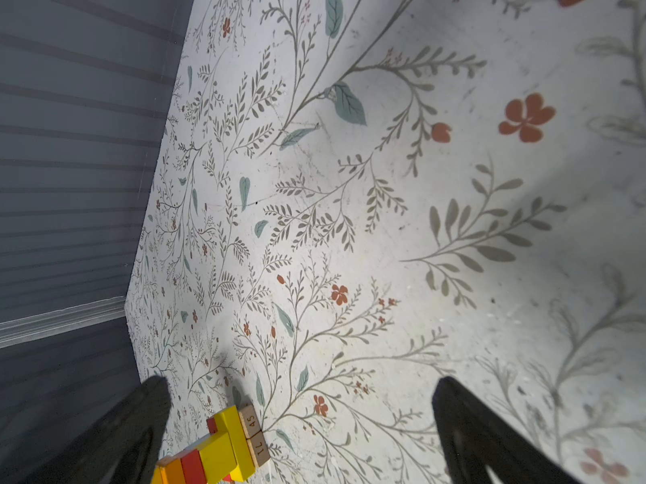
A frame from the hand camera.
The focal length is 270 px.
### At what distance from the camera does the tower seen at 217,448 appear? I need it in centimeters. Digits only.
25.5

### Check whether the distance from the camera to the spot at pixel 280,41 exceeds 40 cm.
no

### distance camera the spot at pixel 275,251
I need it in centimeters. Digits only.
23.2

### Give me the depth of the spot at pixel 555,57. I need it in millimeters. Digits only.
104

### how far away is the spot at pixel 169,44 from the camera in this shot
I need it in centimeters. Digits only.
33.4

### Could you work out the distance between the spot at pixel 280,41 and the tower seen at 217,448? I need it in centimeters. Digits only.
33.6

